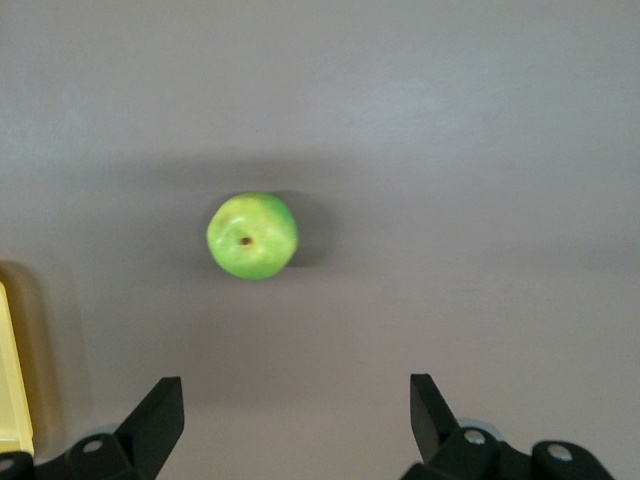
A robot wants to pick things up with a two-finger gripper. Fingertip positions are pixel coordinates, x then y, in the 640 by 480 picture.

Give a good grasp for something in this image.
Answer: [[219, 202], [291, 263]]

